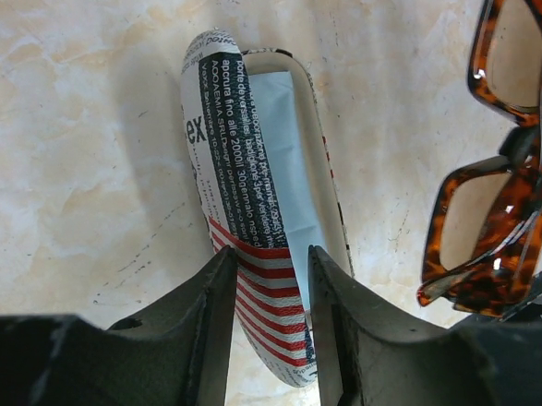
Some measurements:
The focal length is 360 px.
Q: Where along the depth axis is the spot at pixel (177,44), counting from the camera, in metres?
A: 0.191 metres
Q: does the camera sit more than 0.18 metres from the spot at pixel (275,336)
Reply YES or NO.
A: NO
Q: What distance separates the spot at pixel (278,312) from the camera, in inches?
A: 5.5 inches
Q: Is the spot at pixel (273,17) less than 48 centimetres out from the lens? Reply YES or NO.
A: YES
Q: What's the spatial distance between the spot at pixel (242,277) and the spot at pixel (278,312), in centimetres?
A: 2.0 centimetres
